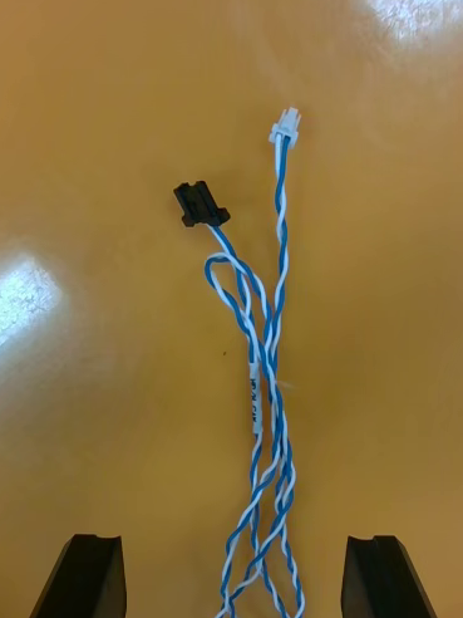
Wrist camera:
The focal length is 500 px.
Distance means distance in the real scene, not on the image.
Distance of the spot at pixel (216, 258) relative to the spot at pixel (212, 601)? ~11.0 centimetres
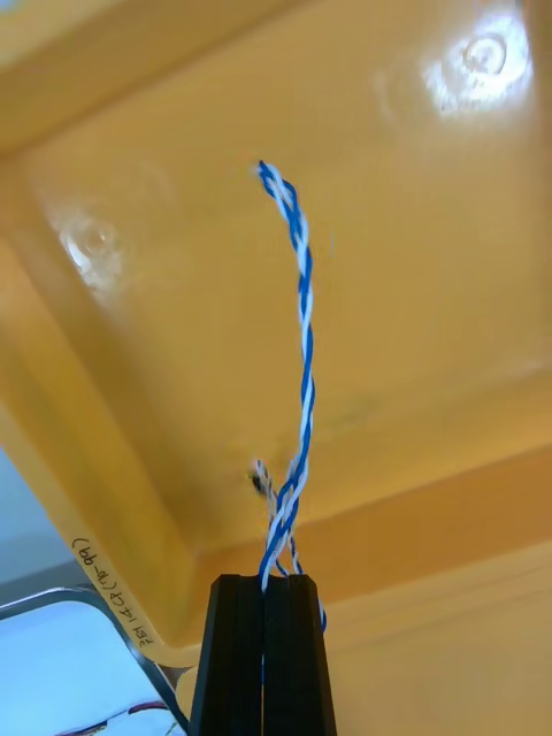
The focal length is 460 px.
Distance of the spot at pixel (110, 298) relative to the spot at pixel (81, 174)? ~6.6 centimetres
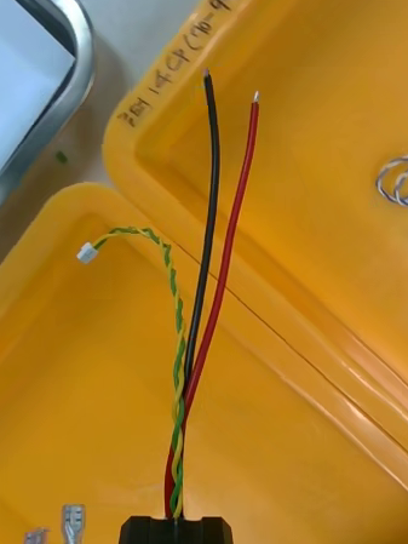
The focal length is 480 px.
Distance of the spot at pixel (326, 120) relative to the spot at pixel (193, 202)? ~9.0 centimetres
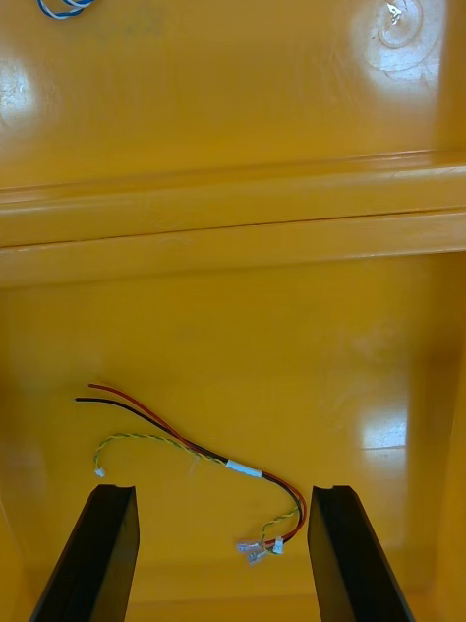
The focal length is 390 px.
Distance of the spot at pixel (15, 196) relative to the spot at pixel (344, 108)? ~16.6 centimetres
